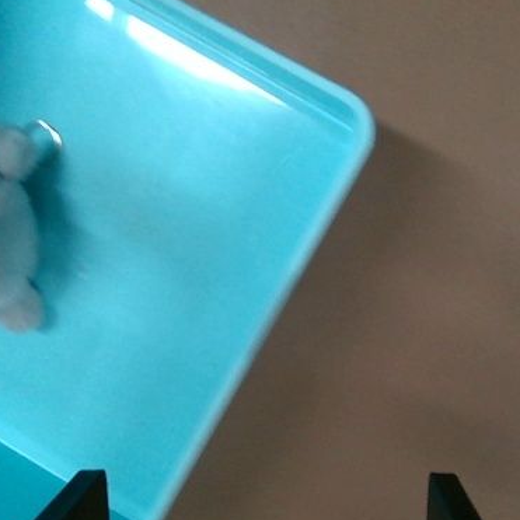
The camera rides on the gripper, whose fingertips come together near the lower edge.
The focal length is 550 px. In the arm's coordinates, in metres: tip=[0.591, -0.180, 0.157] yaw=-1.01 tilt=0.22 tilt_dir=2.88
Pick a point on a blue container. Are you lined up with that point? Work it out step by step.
Blue container: at (201, 236)
Where the gripper would land: (328, 339)
Error right in the picture: about -0.074 m
Error up in the picture: about 0.061 m
Picture right, in the arm's axes = (cos(yaw), sin(yaw)) = (cos(-1.01), sin(-1.01)) = (0.532, -0.847)
Picture up, in the arm's axes = (-sin(yaw), cos(yaw)) = (0.847, 0.532)
Move = error right * picture right + error up * picture up = -0.074 * (0.532, -0.847) + 0.061 * (0.847, 0.532) = (0.012, 0.095) m
Goal = tip + move = (0.591, -0.180) + (0.012, 0.095) = (0.603, -0.085) m
Distance to move = sqrt(0.012^2 + 0.095^2) = 0.096 m
Lined up (within 0.02 m)? 0.096 >= 0.02, so no
